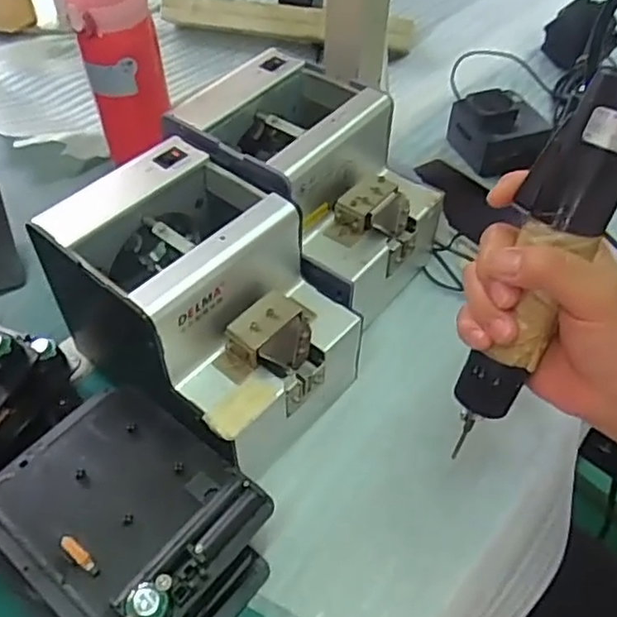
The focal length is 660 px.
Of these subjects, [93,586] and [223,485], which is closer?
[93,586]

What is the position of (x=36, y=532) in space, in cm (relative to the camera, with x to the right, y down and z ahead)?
(-15.4, 12.7, 36.9)

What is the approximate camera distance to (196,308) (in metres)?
0.38

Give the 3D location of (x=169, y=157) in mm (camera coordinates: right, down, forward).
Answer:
(-95, -104, 445)

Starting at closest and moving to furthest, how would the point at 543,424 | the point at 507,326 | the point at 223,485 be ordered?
the point at 507,326 < the point at 223,485 < the point at 543,424

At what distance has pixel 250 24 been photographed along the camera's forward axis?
2.704ft

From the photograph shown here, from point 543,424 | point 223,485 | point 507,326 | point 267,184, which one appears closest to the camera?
point 507,326

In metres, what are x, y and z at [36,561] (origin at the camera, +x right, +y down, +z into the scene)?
(-0.151, 0.140, 0.360)

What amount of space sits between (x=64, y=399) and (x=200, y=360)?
0.411 feet

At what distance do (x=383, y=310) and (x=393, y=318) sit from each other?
0.01m

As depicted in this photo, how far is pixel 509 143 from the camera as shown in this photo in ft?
2.07

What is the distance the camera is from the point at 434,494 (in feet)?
1.47

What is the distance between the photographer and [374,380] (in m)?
0.49

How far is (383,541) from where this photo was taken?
430 millimetres

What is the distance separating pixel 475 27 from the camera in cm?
87.8

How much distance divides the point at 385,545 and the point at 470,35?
69.8 centimetres

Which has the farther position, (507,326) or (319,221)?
(319,221)

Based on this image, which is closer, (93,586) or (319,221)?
(93,586)

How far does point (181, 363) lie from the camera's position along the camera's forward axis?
41.0 cm

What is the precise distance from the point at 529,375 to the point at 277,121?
0.26 meters

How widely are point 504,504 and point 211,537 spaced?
204 millimetres

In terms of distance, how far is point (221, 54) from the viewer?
33.02 inches

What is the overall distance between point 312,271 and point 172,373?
0.13 metres
